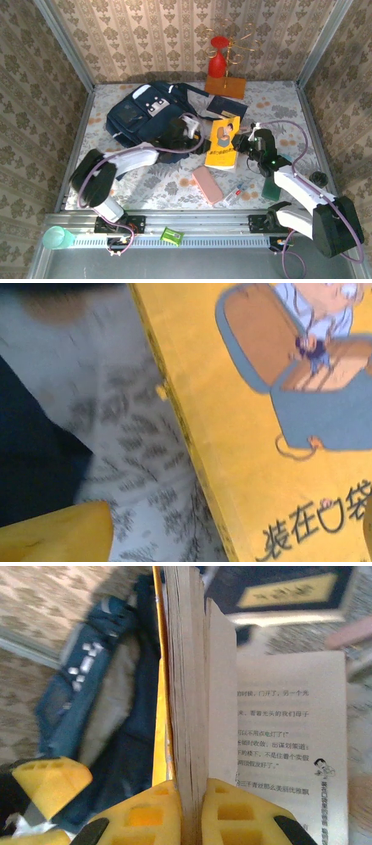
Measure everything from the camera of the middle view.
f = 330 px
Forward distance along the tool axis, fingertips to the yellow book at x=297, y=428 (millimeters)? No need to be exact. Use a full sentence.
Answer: Along the gripper's pointing direction, the yellow book at x=297, y=428 lies ahead of the fingertips by 64 millimetres.
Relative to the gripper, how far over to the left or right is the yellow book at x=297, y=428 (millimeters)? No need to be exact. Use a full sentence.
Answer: The horizontal offset in the image from the tool tip to the yellow book at x=297, y=428 is 29 millimetres to the right.
